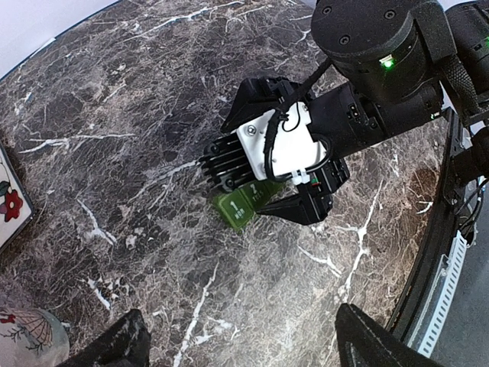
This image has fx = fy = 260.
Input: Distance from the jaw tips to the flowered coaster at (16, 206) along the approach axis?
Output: Close to 13.7cm.
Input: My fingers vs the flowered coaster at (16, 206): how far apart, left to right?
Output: My estimate is 26.5cm left.
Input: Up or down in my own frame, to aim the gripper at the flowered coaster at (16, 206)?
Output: Go down.
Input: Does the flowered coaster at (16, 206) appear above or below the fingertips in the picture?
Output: The flowered coaster at (16, 206) appears above the fingertips in the picture.
